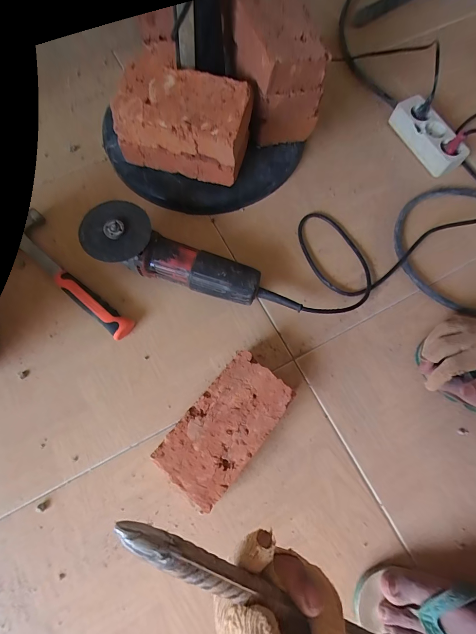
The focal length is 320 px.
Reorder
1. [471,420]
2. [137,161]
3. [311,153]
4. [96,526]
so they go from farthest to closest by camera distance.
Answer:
[311,153]
[137,161]
[471,420]
[96,526]

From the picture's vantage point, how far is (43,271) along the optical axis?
1.731ft

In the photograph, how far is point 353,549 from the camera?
0.425 m

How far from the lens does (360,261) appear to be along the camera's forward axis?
21.73 inches

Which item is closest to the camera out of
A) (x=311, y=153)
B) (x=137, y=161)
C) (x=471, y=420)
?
(x=471, y=420)

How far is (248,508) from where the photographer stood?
1.439 feet

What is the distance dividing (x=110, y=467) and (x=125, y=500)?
48mm

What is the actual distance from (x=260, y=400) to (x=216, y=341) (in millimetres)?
122

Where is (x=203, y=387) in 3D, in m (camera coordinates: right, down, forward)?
(-0.053, 0.106, 0.487)

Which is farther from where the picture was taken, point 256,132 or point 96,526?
point 256,132

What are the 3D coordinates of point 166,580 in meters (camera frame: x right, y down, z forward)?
(-0.091, 0.335, 0.409)

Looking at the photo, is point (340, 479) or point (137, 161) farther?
point (137, 161)

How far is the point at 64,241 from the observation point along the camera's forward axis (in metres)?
0.553

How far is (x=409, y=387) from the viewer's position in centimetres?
49.4

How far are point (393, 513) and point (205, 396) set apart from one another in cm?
30.3

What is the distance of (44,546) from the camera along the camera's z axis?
419 millimetres

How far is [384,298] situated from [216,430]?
34.4cm

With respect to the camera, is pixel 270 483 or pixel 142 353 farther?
pixel 142 353

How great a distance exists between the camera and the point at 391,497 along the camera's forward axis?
1.466 feet

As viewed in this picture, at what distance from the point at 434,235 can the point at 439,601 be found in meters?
0.514

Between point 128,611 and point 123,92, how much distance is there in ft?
2.225

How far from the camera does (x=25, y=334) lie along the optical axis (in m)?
0.507

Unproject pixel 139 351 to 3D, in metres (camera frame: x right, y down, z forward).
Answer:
(-0.152, 0.054, 0.498)
